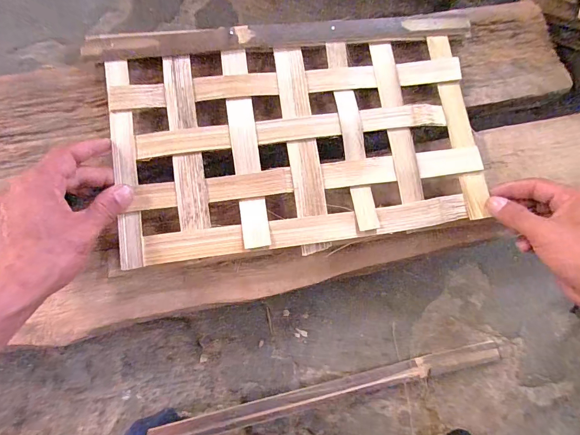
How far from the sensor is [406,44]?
364 millimetres

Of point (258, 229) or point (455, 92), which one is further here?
point (455, 92)

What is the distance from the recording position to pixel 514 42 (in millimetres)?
398

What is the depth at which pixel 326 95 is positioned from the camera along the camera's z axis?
0.35m

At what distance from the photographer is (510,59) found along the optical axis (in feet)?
1.29

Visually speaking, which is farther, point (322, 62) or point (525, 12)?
point (525, 12)

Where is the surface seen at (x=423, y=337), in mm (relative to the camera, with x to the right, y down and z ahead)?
(157, 142, 411)

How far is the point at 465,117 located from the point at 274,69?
20.0cm

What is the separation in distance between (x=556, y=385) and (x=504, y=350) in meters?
0.08

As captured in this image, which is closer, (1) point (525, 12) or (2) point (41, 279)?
(2) point (41, 279)

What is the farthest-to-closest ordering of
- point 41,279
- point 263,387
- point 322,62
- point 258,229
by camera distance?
point 263,387 > point 322,62 > point 258,229 > point 41,279

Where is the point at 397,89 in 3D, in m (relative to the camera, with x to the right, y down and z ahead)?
(0.109, -0.130, 0.353)

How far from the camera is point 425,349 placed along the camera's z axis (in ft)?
1.34

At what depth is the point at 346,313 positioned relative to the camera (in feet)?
1.30

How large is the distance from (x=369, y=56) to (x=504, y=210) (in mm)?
200

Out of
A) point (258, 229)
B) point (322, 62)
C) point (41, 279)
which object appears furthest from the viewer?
point (322, 62)

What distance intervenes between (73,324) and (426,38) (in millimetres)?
448

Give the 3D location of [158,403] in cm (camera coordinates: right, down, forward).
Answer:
(-14.0, 19.7, 36.9)

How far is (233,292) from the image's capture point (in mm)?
350

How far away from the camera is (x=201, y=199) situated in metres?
0.32

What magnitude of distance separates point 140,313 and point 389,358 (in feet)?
0.90

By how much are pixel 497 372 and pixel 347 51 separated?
0.41 m

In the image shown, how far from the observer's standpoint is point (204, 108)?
329 mm
